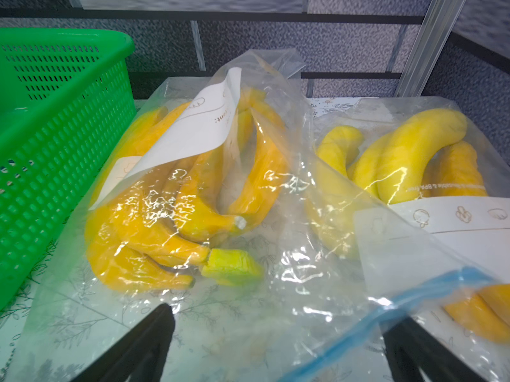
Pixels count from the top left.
In its own frame, the gripper should go toward the green perforated basket @ [30, 116] by 7.0 in to the left and 2.6 in up.
The fingertips would come level with the green perforated basket @ [30, 116] after a forward move of 3.8 in.
